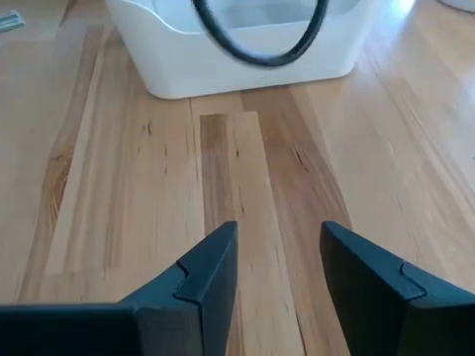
> The gripper should point straight at the white bin at column 184, row 67. How far must it move in each in-plane direction? Answer in a sentence.
Aiming the tool tip at the white bin at column 184, row 67 without moving forward requires 6.1 cm left and 5.0 cm up.
> how far do I still have to push forward to be even with the white bin at column 184, row 67
Answer in a sentence.
Moving straight along its axis, the tool tip reaches the level of the white bin at column 184, row 67 after 14.7 cm.
